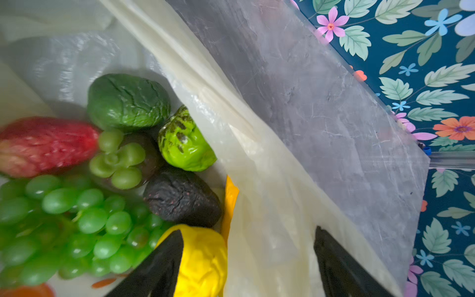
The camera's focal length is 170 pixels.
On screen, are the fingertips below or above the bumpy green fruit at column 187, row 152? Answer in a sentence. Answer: The fingertips appear below the bumpy green fruit at column 187, row 152 in the photo.
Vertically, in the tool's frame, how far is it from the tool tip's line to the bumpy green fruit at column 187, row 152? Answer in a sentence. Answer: To line the gripper up with the bumpy green fruit at column 187, row 152 in its own frame, it must move 9 mm up.
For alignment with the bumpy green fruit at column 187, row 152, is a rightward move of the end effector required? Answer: no
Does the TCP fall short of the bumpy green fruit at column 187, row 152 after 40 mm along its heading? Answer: yes
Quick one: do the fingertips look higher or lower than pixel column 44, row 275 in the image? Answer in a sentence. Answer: In the image, the fingertips appear higher than pixel column 44, row 275.
